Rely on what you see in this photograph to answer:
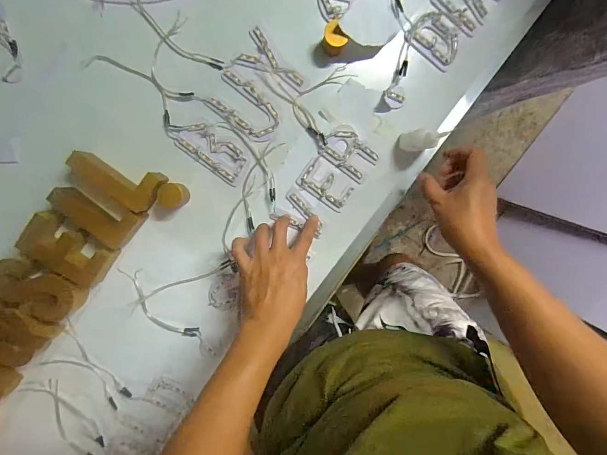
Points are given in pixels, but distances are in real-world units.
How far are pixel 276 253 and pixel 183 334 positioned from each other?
8.34 inches

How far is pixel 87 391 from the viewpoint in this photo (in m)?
0.537

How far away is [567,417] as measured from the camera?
13.00 inches

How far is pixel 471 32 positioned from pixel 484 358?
459 mm

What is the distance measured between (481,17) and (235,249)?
473 mm

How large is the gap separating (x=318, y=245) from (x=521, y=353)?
29.1cm

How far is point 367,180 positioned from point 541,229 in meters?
1.204

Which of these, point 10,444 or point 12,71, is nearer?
point 12,71

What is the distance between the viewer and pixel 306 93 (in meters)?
0.498

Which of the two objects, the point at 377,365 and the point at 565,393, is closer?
the point at 565,393

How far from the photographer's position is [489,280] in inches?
15.39

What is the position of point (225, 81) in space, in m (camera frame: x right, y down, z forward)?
(-0.109, -0.204, 0.487)

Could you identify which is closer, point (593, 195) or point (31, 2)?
point (31, 2)

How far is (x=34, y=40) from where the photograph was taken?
18.51 inches

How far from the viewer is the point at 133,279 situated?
52.0cm

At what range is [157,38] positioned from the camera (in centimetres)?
47.5

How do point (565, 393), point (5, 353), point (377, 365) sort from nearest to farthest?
point (565, 393) → point (377, 365) → point (5, 353)

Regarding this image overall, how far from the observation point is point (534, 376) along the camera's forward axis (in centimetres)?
35.9

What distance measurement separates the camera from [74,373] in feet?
1.761

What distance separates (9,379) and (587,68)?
3.366 ft

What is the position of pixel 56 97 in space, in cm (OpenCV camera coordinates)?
(-34.1, -17.9, 48.1)

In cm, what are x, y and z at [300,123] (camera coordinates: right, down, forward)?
(-0.4, -15.0, 50.4)

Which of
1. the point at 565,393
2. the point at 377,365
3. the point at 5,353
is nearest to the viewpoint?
the point at 565,393
